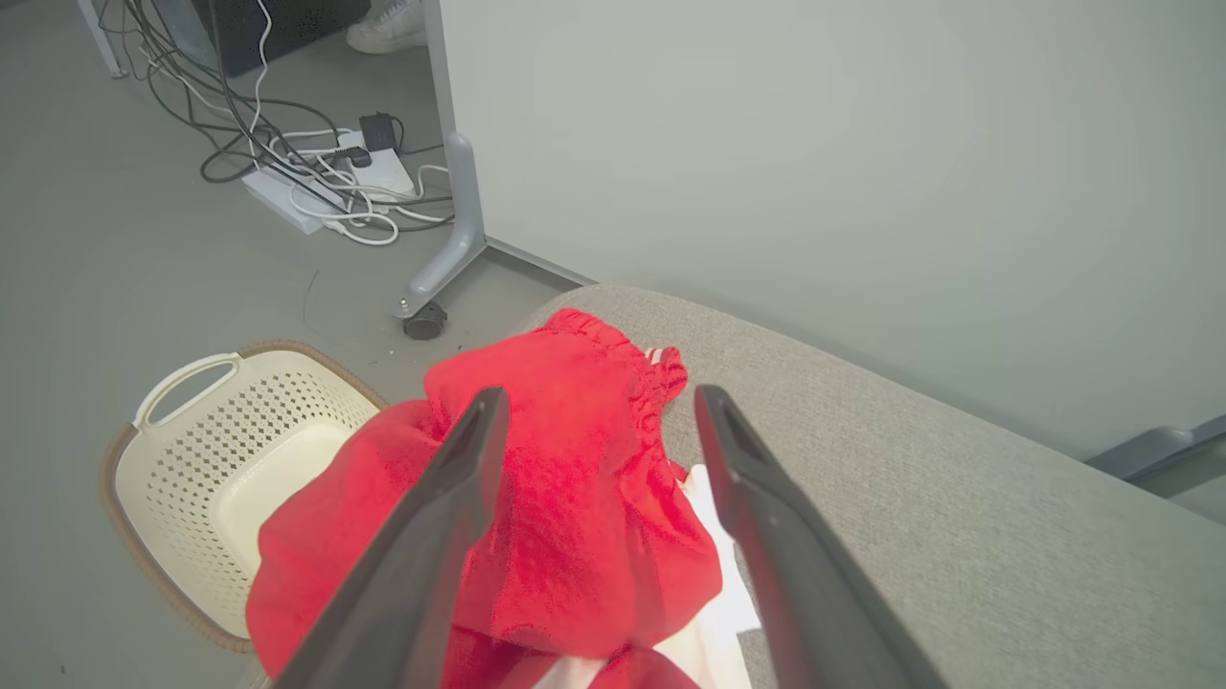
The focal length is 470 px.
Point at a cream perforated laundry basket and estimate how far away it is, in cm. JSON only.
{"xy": [172, 450], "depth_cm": 49.5}
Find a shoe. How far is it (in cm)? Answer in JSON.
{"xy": [388, 28], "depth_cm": 125.6}
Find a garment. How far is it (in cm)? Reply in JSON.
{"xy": [576, 498], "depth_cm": 14.5}
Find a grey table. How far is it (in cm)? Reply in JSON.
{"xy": [958, 536], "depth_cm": 24.9}
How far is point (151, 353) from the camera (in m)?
0.67
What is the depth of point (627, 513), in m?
0.17
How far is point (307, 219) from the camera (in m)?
0.84
